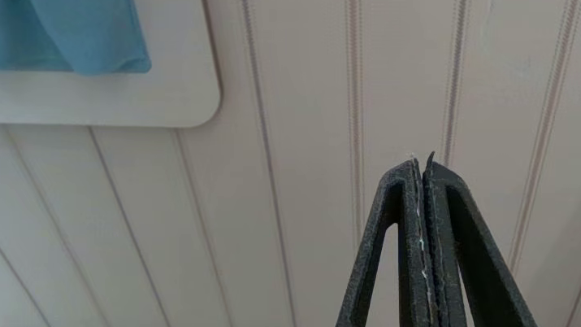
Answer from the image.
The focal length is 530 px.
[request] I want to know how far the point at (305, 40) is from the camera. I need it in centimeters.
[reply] 57.1
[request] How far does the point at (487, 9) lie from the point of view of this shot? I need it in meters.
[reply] 0.508
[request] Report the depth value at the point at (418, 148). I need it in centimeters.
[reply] 62.1
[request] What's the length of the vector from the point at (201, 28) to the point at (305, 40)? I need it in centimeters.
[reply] 11.0
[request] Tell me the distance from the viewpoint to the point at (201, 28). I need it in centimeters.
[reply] 57.9
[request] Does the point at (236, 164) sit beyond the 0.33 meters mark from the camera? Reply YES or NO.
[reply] YES
